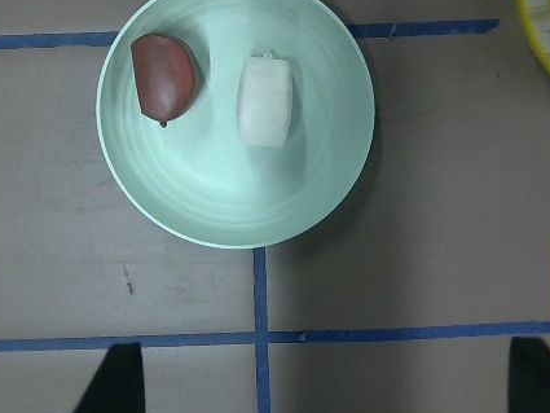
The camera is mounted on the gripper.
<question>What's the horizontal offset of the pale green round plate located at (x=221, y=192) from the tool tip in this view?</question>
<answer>left 6 cm</answer>
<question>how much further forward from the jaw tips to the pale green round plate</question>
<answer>30 cm</answer>
